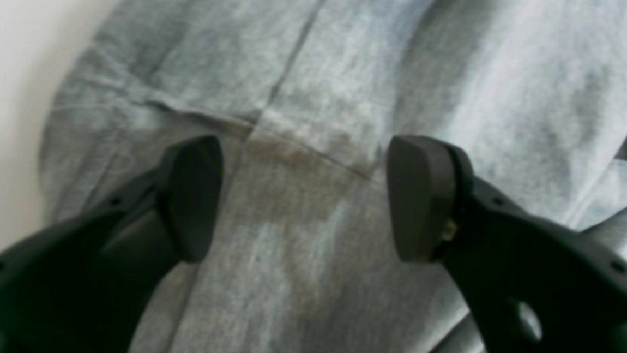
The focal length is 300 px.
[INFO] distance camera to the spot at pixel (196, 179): 90mm
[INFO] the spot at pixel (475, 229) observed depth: 74mm
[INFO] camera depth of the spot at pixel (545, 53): 142mm
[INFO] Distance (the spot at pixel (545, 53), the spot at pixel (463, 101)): 54mm
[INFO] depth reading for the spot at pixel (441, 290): 125mm
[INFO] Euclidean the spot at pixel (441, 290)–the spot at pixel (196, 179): 107mm
